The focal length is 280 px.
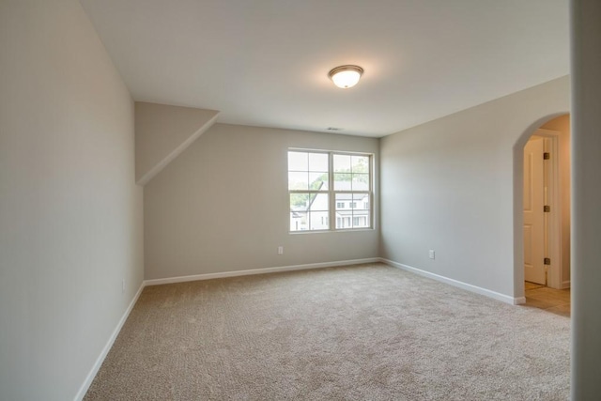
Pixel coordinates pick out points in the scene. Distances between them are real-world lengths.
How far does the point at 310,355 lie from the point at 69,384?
149 centimetres

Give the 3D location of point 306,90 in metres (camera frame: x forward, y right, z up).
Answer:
(3.11, 0.07, 1.22)

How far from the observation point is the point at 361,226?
5426mm

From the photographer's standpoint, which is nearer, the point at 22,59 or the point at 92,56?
the point at 22,59

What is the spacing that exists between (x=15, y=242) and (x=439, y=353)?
2.64m

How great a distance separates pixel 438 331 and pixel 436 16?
99.3 inches

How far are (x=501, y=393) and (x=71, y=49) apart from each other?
3269 millimetres

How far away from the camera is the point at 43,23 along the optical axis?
4.25 feet

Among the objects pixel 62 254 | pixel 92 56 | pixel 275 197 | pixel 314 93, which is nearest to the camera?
pixel 62 254

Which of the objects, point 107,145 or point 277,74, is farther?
point 277,74

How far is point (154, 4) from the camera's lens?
1727 millimetres

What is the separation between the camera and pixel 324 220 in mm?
5145

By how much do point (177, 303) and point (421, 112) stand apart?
397 centimetres

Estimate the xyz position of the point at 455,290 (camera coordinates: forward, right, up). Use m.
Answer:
(3.70, 2.05, -1.19)

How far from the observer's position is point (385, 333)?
251cm

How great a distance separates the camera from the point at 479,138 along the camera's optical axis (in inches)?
141

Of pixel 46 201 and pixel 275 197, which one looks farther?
pixel 275 197

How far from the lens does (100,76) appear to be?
210cm

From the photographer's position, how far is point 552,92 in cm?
284

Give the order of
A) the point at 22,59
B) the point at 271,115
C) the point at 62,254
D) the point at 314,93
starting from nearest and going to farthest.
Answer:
the point at 22,59, the point at 62,254, the point at 314,93, the point at 271,115

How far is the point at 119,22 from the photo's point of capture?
1.90 meters

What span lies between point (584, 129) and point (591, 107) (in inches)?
1.6

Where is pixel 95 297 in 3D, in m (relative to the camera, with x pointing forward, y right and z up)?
(1.96, -1.43, -0.67)
